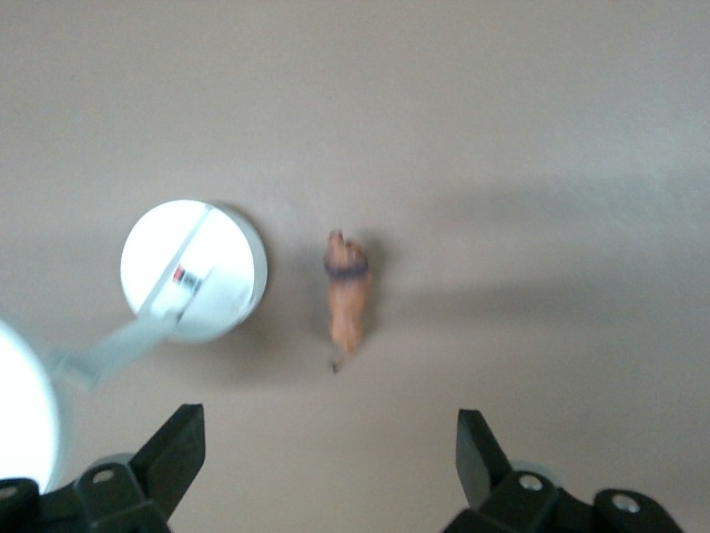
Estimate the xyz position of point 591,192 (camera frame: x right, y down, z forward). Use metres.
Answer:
(0.194, -0.065, 0.355)

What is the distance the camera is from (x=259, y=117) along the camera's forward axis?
371mm

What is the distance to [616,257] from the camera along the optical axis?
360 millimetres

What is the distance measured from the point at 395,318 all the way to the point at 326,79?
21.4 centimetres

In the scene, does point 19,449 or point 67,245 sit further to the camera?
point 67,245

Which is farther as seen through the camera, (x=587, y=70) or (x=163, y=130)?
(x=163, y=130)

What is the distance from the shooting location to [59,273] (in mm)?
407

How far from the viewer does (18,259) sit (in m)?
0.409

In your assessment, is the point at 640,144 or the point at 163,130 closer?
the point at 640,144

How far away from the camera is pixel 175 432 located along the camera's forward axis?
12.9cm

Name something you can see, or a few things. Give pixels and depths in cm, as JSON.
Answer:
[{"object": "lion statue", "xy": [346, 291], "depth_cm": 32.3}, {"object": "round white disc", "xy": [194, 271], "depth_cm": 36.6}]

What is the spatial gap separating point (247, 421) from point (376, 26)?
14.61 inches

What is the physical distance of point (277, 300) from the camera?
0.392 m

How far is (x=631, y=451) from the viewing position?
1.250 ft

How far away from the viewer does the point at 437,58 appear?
35.2 centimetres

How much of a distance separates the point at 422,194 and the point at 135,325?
0.255 metres

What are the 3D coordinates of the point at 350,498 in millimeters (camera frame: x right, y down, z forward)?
(-8, 218, 411)

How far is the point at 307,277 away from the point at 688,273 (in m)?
0.323
